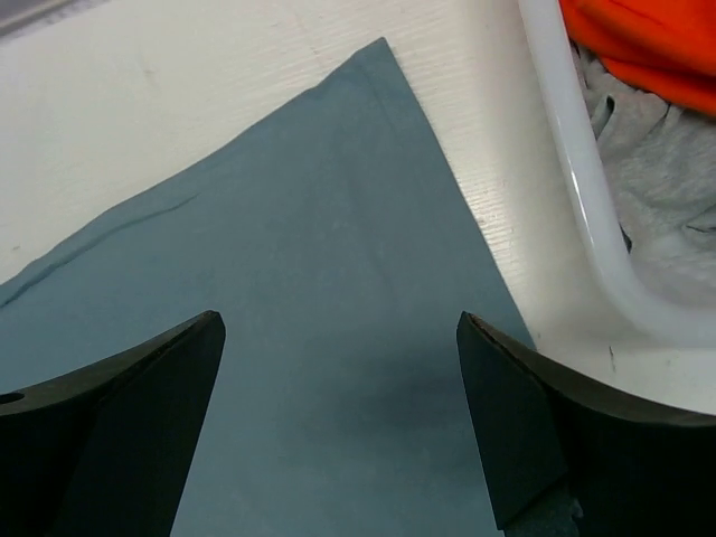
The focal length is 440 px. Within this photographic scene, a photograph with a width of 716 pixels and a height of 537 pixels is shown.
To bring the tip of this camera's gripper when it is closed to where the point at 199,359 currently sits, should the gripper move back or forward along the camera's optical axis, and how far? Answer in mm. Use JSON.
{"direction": "back", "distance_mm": 22}

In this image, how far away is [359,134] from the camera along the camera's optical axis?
0.946 feet

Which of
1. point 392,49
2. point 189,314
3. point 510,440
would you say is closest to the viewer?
point 510,440

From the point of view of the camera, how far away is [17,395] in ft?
0.255

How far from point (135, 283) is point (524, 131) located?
0.939ft

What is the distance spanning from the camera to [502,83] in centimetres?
27.0

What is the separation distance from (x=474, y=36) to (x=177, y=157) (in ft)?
0.721

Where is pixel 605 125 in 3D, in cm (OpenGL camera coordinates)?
(12.2, 7.3, -21.3)

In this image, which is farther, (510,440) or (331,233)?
(331,233)

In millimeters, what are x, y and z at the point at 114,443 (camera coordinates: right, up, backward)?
(-47, -33, -84)

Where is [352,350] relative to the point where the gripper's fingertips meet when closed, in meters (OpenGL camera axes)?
(0.003, -0.032, -0.135)

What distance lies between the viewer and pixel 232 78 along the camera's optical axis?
0.310 meters

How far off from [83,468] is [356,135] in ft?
0.828

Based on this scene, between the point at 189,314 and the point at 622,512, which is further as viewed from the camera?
the point at 189,314

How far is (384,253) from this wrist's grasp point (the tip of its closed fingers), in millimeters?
138

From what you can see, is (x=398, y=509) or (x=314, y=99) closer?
(x=398, y=509)

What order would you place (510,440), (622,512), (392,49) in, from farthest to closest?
(392,49), (510,440), (622,512)

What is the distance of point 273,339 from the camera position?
29.6cm

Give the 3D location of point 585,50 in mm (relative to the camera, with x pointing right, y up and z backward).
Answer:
(119, 118, -227)

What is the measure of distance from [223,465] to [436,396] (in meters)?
0.155

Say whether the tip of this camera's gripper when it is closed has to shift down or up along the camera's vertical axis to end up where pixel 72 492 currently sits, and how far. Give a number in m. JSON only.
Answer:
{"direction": "down", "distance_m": 0.020}

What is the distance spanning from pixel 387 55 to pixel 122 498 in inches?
11.13

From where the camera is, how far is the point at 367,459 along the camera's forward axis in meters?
0.279

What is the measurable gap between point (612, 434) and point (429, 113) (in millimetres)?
252

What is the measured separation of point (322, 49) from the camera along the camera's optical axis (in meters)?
0.296

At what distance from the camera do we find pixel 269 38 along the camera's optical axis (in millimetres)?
305

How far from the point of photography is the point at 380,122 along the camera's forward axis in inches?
11.24
